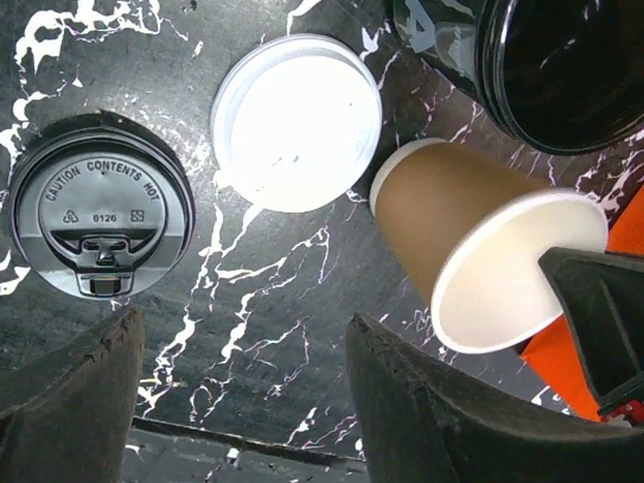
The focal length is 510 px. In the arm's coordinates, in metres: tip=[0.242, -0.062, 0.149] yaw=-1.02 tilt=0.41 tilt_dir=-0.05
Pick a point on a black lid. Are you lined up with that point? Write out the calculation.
Black lid: pixel (101, 220)
Where the gripper would land: (182, 157)
Offset right in the picture ≈ -0.042 m
Offset up in the picture ≈ -0.021 m
Picture right, in the arm's axes = (cos(yaw), sin(yaw)) = (cos(-1.02), sin(-1.02)) = (0.523, -0.852)
Picture up, in the arm's axes = (-sin(yaw), cos(yaw)) = (0.852, 0.523)
Move = offset right × picture right + offset up × picture up = -0.042 × (0.523, -0.852) + (-0.021) × (0.852, 0.523) = (-0.040, 0.025) m
New position = tip + move = (0.242, -0.062) + (-0.040, 0.025) = (0.202, -0.037) m
Distance to move = √((-0.040)² + 0.025²) = 0.047 m
Lined up (within 0.02 m)? 0.047 ≥ 0.02, so no
